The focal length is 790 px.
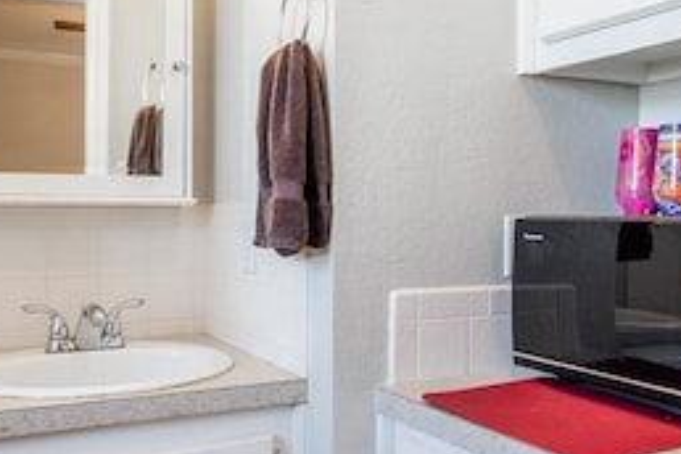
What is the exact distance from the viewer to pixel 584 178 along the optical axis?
162 cm

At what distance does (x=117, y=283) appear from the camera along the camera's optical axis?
1.92 m

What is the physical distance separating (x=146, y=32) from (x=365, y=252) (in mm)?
806

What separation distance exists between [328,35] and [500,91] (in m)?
0.36

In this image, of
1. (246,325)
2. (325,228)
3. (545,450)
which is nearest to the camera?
(545,450)

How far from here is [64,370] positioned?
1733mm

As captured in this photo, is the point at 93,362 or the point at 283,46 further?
the point at 93,362

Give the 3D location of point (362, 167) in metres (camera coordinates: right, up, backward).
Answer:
(0.04, 0.10, -1.40)

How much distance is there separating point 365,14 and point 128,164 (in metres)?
0.71

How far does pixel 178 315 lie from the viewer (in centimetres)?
198

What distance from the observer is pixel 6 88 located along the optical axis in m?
1.73

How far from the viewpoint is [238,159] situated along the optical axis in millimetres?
1785

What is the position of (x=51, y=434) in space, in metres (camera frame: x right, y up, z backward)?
(-0.46, -0.34, -1.30)

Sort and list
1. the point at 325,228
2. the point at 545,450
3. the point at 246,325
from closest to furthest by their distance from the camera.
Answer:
the point at 545,450
the point at 325,228
the point at 246,325

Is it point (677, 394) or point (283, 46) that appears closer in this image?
point (677, 394)

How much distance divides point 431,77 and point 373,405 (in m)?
0.61

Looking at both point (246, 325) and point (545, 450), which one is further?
point (246, 325)

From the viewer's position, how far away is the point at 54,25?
1.76m

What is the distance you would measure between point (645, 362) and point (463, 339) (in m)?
0.39

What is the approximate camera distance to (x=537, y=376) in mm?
1478

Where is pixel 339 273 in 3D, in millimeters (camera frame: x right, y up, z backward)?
(1, -81, -1377)

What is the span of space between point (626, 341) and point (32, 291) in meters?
1.31

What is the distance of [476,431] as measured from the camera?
1127mm
